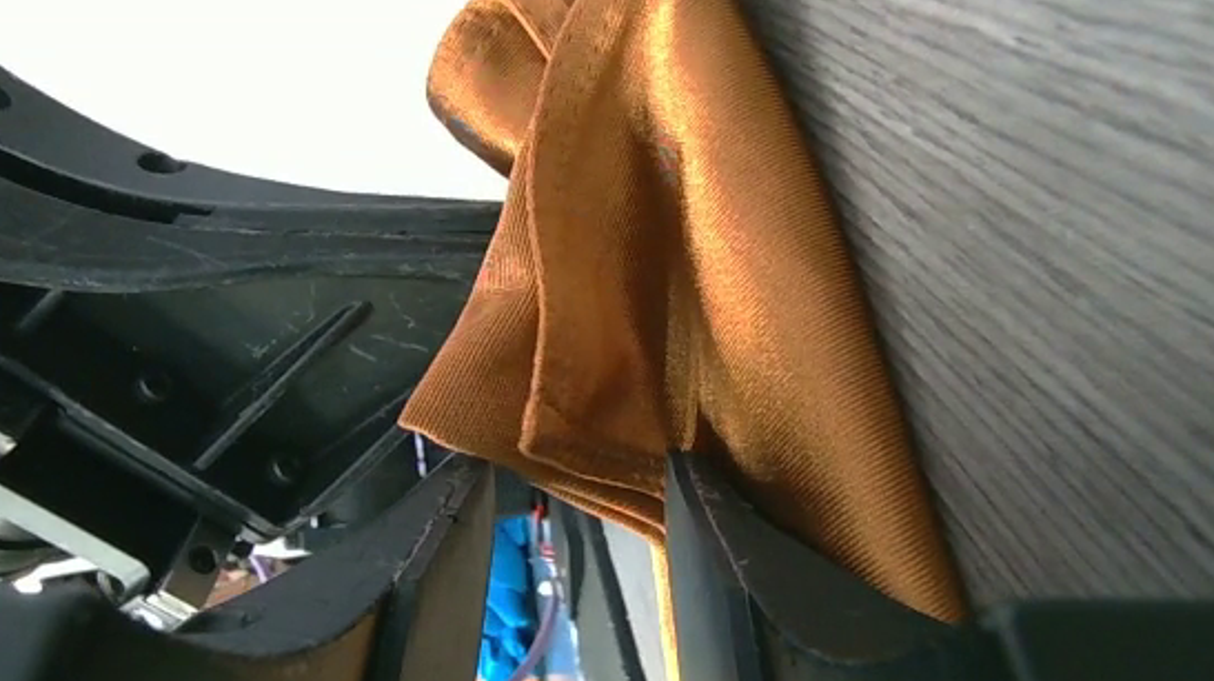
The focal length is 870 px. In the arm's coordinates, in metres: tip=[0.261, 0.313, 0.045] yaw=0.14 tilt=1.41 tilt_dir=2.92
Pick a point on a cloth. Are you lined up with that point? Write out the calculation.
Cloth: pixel (669, 298)
Going straight down, the gripper lands at: (763, 449)
Gap right in the image ≈ 0.000 m
Gap up in the image ≈ 0.031 m
Image right, in the arm's axes = (cos(yaw), sin(yaw)) = (cos(0.14), sin(0.14)) = (0.990, 0.140)
Image up, in the arm's axes = (-sin(yaw), cos(yaw)) = (-0.140, 0.990)
Move = gap right × image right + gap up × image up = 0.000 × (0.990, 0.140) + 0.031 × (-0.140, 0.990) = (-0.004, 0.031) m
Target = tip + move = (0.261, 0.313) + (-0.004, 0.031) = (0.257, 0.344) m
Length of the move = √((-0.004)² + 0.031²) = 0.031 m
Lined up (within 0.02 m)? 0.031 ≥ 0.02, so no
